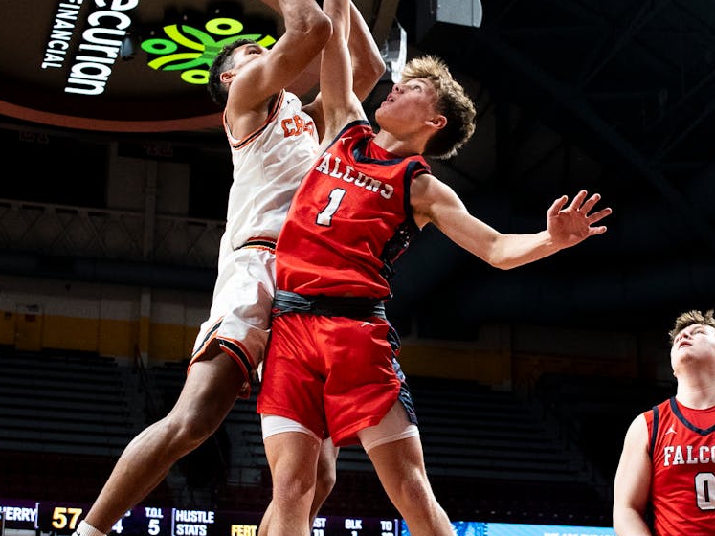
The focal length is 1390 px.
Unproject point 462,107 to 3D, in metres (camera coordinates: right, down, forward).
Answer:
(0.45, -0.68, 5.87)

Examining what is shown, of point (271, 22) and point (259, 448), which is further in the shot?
point (259, 448)

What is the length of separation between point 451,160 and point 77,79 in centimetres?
1862

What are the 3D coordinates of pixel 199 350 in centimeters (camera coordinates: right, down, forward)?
(-65, 34, 576)

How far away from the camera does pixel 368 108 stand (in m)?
27.4

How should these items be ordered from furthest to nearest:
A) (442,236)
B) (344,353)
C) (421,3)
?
(442,236), (421,3), (344,353)

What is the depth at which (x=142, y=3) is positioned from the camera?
14505 mm

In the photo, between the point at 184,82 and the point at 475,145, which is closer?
the point at 184,82

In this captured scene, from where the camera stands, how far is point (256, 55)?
615cm

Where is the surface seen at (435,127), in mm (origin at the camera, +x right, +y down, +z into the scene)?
(327, -583, 5778)

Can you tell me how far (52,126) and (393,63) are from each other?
405 centimetres

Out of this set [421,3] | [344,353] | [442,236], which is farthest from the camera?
[442,236]

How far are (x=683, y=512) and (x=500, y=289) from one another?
26.5 meters

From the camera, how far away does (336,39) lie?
232 inches

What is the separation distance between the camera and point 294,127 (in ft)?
20.7

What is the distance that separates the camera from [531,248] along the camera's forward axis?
526 centimetres

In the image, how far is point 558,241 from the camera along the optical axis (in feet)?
17.1

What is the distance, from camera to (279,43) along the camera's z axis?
5.70 m

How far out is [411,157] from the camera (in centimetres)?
576

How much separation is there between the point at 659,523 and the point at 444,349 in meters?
28.4

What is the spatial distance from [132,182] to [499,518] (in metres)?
11.9

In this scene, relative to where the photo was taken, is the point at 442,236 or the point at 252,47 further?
the point at 442,236

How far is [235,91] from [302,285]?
100 cm
